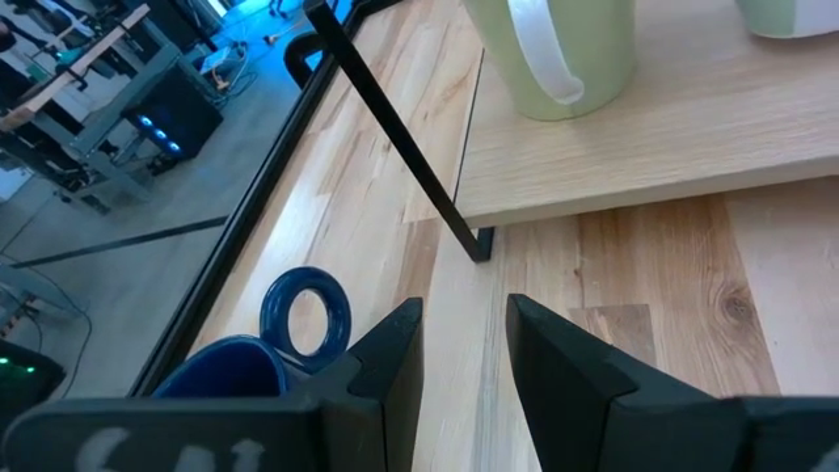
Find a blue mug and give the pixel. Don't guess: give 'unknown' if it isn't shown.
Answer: <249, 374>
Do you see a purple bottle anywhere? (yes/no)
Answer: no
